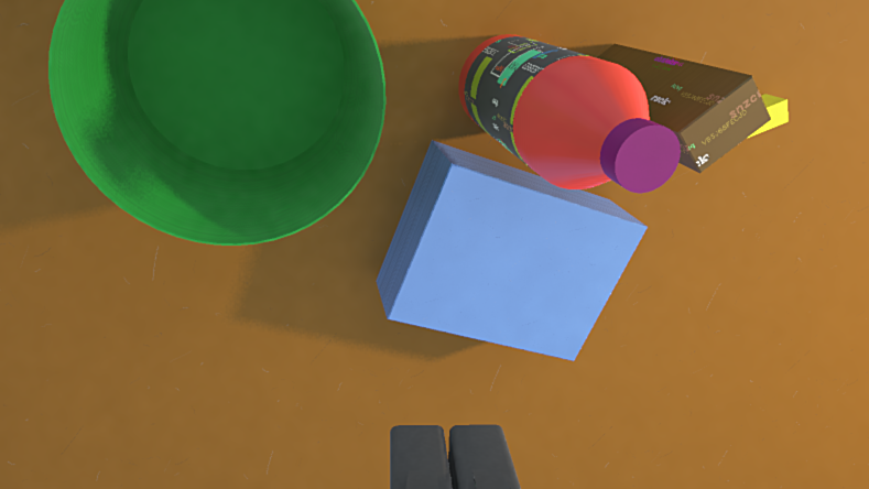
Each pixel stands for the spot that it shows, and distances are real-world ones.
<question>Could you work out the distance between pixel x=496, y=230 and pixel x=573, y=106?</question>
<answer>13.3 cm</answer>
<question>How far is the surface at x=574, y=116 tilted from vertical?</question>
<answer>30°</answer>
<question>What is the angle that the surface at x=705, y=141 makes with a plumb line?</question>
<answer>90°</answer>
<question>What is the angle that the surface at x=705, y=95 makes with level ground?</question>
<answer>90°</answer>
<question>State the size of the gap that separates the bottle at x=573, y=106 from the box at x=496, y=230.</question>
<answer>2.0 cm</answer>
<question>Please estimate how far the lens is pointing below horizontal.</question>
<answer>61°</answer>
